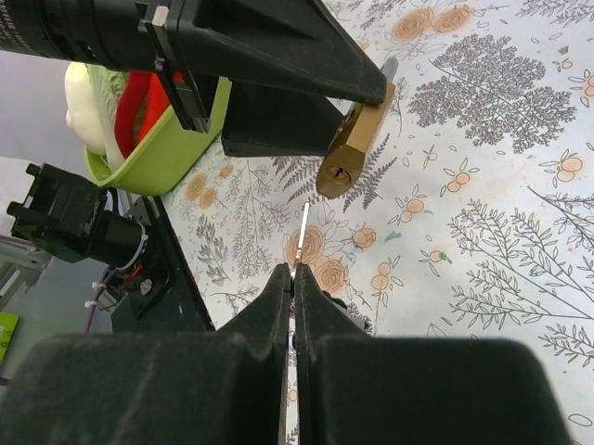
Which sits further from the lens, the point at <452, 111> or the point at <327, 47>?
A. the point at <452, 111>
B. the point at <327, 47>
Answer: A. the point at <452, 111>
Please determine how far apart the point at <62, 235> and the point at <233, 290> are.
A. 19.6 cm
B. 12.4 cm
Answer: A. 19.6 cm
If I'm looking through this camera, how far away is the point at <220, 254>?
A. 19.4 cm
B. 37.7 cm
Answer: B. 37.7 cm
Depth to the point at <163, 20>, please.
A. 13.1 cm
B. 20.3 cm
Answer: A. 13.1 cm
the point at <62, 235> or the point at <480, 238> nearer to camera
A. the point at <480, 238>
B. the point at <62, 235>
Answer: A. the point at <480, 238>
